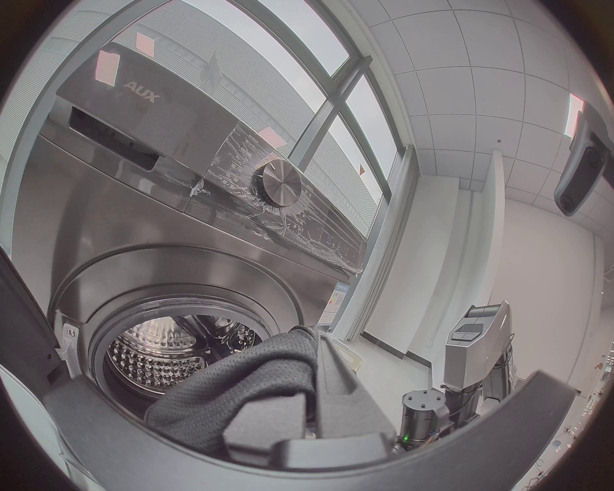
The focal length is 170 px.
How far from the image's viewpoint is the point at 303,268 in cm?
26.7

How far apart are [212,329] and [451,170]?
3218mm

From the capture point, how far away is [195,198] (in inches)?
5.58

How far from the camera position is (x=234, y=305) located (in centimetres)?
20.9

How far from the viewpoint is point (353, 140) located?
1383 millimetres

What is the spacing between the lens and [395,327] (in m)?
1.928

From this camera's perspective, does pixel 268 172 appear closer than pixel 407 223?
Yes

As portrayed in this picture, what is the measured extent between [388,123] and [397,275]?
6.692ft

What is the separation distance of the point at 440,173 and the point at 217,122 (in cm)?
313.6

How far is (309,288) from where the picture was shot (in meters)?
0.292

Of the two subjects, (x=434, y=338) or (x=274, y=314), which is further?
(x=434, y=338)

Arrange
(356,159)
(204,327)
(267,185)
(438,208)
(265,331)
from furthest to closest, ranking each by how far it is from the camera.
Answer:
1. (438,208)
2. (356,159)
3. (204,327)
4. (265,331)
5. (267,185)

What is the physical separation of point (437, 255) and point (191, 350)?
2.641 metres

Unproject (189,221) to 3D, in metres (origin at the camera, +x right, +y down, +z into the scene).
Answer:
(-0.118, -0.023, 0.145)

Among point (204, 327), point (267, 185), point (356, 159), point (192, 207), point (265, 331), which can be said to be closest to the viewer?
point (192, 207)

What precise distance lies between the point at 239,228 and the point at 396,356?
8.210 feet

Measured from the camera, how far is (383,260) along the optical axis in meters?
1.876

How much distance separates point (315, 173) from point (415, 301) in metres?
2.028

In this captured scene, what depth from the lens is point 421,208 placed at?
7.216ft

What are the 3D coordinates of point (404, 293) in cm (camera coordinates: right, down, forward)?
(133.9, 66.3, 201.7)

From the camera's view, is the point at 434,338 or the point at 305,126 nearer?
the point at 305,126

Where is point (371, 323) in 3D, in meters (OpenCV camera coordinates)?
(0.915, 1.117, 2.132)

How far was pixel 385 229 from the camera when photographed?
6.245ft
